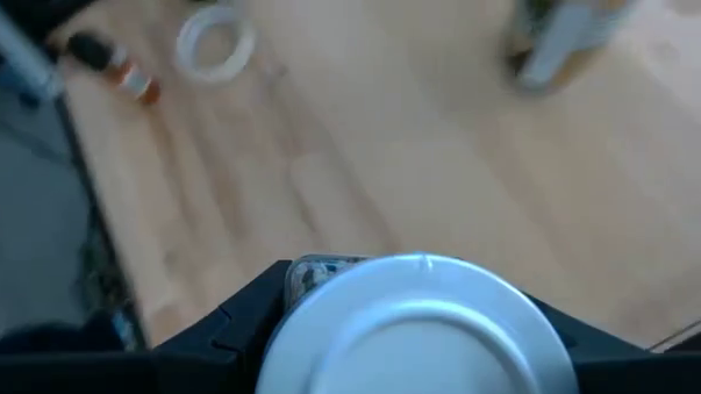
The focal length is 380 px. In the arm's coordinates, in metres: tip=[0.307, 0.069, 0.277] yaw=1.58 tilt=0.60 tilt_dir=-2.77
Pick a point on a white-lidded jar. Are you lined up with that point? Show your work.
White-lidded jar: pixel (414, 337)
Spot straight below the gripper: (372, 275)
Gap right in the picture ≈ 0.014 m
Gap up in the picture ≈ -0.010 m
Picture right, in the arm's axes = (cos(yaw), sin(yaw)) = (cos(1.58), sin(1.58)) = (-0.009, 1.000)
Picture up, in the arm's axes = (-sin(yaw), cos(yaw)) = (-1.000, -0.009)
Move = gap right * picture right + gap up * picture up = 0.014 * (-0.009, 1.000) + (-0.010) * (-1.000, -0.009) = (0.010, 0.014) m
Target = tip + move = (0.307, 0.069) + (0.010, 0.014) = (0.317, 0.083) m
Length of the move = sqrt(0.010^2 + 0.014^2) = 0.017 m
Lined up (within 0.02 m)? 0.017 < 0.02, so yes
